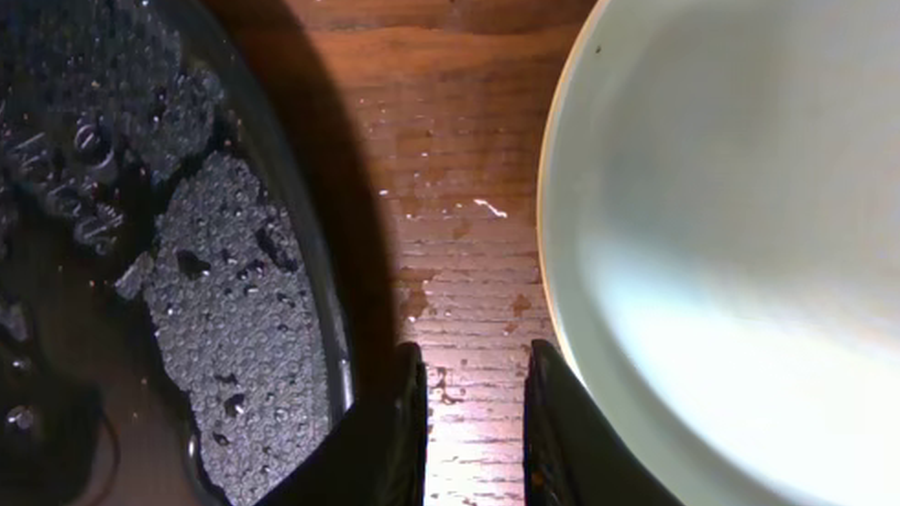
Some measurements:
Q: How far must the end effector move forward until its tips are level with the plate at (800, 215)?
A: Approximately 6.0 centimeters.
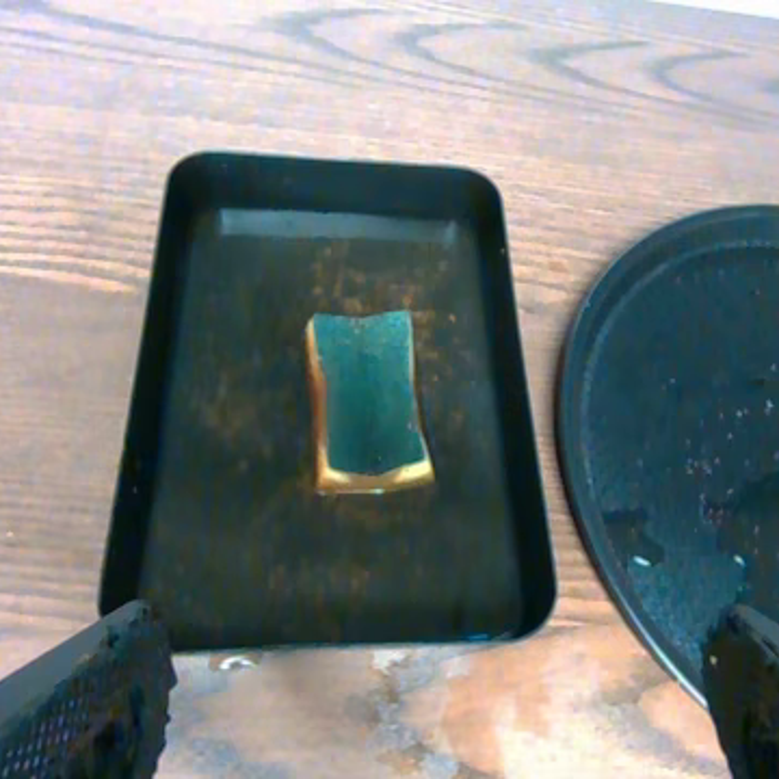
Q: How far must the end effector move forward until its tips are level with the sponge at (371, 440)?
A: Approximately 21.6 centimeters.
